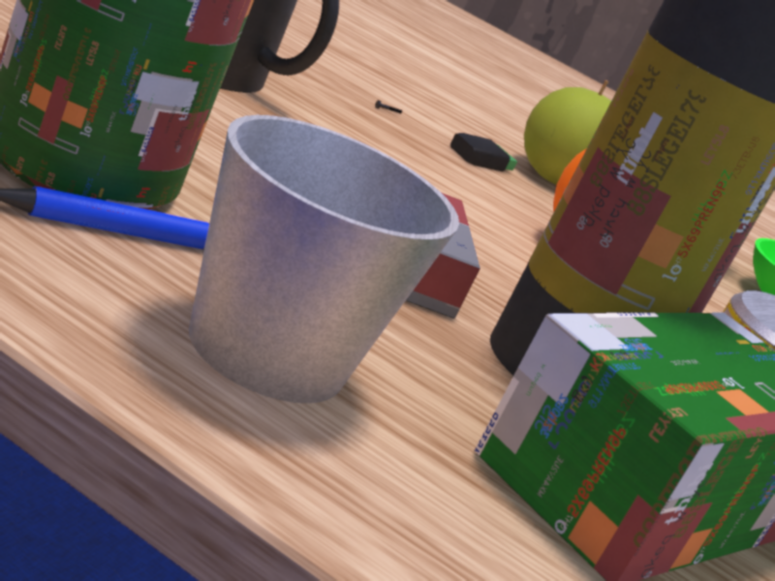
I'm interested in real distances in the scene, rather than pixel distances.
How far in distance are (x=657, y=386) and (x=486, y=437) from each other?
0.227ft

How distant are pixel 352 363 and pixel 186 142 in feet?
0.437

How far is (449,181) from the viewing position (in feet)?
2.416

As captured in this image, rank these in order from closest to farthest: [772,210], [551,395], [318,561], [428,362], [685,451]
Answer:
[318,561] → [685,451] → [551,395] → [428,362] → [772,210]

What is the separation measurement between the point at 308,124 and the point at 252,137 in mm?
27

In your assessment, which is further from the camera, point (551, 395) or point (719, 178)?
point (719, 178)

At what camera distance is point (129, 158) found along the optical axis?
1.608 feet

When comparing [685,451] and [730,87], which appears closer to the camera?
[685,451]

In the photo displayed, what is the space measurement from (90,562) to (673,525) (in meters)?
1.103

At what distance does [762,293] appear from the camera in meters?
0.670

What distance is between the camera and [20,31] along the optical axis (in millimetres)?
481

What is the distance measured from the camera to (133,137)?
0.486 m

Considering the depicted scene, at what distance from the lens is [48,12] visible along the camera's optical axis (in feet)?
1.538

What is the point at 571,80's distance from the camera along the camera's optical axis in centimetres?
118.3

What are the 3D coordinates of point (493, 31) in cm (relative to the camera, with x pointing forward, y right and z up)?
(124.5, 10.7, 26.2)

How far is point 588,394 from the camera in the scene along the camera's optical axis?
1.375 ft

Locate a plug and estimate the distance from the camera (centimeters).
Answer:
[481,152], 78.3 centimeters

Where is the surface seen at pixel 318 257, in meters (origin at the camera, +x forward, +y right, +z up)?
(0.396, -0.022, 0.011)
